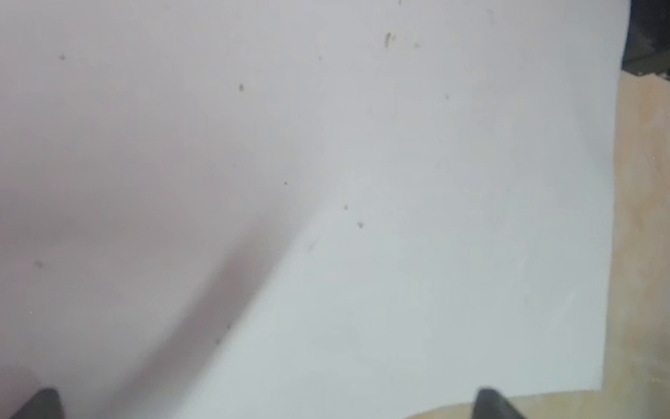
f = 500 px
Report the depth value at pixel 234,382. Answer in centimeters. 12.3
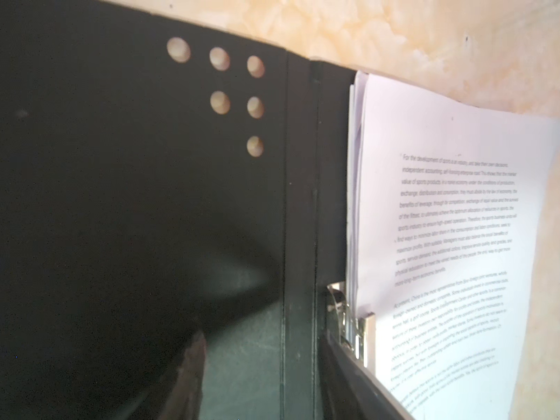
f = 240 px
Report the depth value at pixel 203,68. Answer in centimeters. 8.8
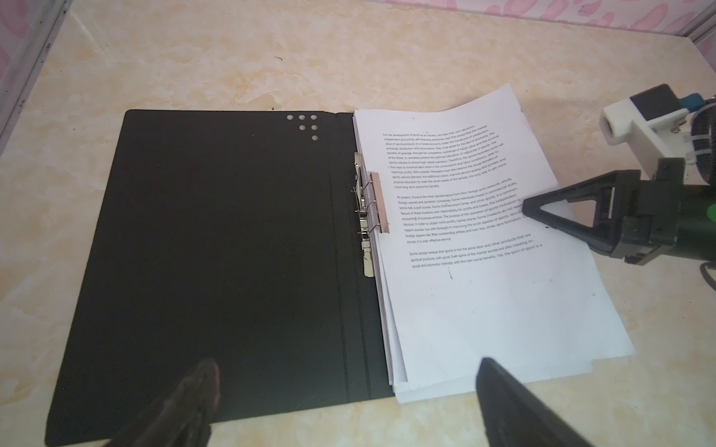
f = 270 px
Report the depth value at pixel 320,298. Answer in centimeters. 26.9
